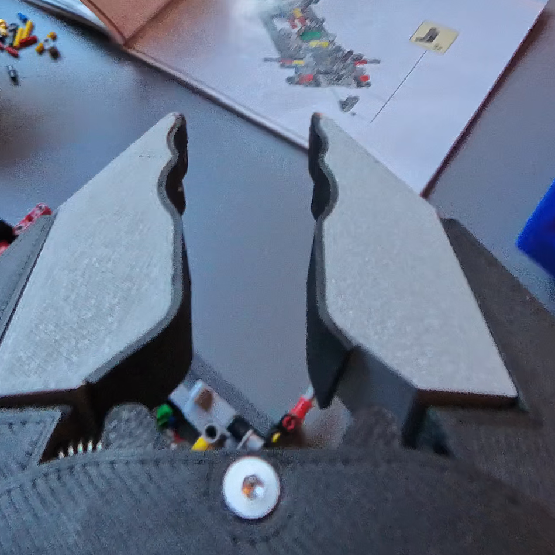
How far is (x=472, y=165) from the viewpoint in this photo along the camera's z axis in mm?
279

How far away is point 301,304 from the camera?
26.6 cm

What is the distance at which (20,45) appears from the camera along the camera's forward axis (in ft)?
1.16

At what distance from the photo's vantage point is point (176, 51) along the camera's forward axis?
0.33 metres

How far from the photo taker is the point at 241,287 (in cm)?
27.2

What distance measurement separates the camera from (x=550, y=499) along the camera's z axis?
0.06 meters

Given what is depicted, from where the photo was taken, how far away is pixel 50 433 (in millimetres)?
63

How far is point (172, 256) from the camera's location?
0.09 metres

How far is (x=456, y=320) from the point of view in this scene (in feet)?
0.26
